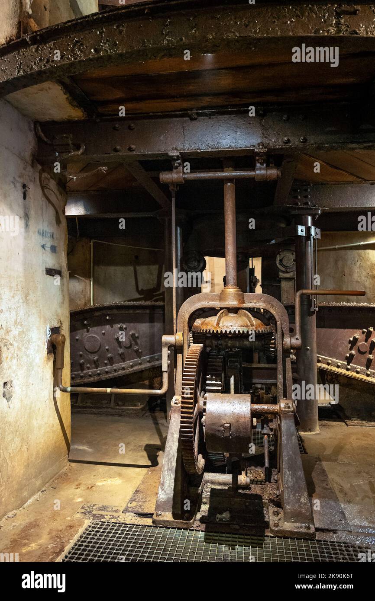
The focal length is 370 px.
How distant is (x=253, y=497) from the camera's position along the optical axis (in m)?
2.80

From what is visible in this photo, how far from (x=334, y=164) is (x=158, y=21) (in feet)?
8.35

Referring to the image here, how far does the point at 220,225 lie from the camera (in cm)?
476

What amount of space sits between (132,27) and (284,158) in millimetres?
1593

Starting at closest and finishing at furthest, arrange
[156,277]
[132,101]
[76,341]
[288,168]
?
[132,101] < [288,168] < [76,341] < [156,277]

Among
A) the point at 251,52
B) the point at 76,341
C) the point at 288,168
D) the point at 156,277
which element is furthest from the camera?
the point at 156,277

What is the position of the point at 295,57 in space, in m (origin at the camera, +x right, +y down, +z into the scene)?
(0.66, -1.48, 2.24)

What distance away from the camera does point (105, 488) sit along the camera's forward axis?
3074 millimetres

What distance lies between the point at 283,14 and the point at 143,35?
31.0 inches

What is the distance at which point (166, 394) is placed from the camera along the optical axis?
15.9 feet

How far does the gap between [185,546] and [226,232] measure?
2184 mm

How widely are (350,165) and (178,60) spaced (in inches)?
95.9

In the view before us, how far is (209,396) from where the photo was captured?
7.82ft

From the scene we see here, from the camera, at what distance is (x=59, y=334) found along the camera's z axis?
11.2ft

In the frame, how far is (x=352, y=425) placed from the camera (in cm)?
469

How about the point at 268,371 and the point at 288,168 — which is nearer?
the point at 288,168

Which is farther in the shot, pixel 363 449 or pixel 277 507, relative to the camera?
pixel 363 449

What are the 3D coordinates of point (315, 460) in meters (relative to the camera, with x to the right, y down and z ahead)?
(1.24, 1.56, 3.60)

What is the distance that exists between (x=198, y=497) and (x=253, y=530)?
20.9 inches

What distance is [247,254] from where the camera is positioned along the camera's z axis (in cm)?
539

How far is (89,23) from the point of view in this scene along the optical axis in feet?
7.24

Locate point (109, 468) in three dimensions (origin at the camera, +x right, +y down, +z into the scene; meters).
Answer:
(-0.73, 1.58, 3.48)

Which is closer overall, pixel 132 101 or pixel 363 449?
pixel 132 101
